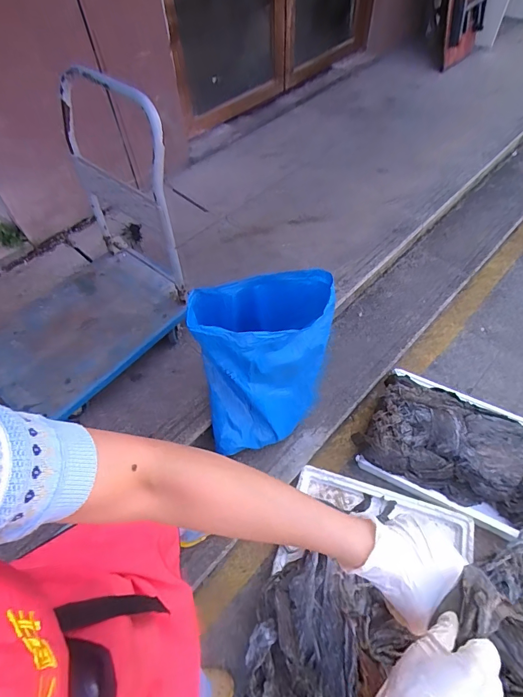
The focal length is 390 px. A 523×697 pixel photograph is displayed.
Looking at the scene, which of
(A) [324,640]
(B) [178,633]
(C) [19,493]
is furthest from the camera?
(A) [324,640]

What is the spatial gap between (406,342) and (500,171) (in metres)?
1.38

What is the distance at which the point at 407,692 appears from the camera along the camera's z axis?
28.7cm

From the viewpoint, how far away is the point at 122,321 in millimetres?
1342

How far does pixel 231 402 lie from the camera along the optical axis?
49.21 inches

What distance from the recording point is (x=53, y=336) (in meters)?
1.39

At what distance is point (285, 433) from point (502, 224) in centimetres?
157.7

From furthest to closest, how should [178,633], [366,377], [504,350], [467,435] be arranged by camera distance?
[504,350] > [366,377] > [467,435] > [178,633]

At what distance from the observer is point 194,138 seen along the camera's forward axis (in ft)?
7.24

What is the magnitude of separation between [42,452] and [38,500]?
0.092 feet

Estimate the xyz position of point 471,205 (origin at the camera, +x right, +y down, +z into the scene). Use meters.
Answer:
(1.112, -0.756, 2.073)

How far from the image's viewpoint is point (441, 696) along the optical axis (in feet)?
0.92

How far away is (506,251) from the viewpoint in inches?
80.30

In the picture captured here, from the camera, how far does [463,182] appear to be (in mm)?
1985

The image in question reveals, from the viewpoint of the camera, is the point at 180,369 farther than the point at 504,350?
No

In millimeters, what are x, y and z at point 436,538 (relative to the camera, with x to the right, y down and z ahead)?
(178, 193, 397)

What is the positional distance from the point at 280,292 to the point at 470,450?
85.1 cm

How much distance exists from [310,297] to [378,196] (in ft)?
3.53

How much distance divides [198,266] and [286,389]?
0.82 meters

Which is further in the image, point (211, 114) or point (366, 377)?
point (211, 114)

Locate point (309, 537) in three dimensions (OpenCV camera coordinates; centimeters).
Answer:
(4.3, 17.3, 35.8)

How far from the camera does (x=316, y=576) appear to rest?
3.883ft

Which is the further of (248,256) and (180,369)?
(248,256)
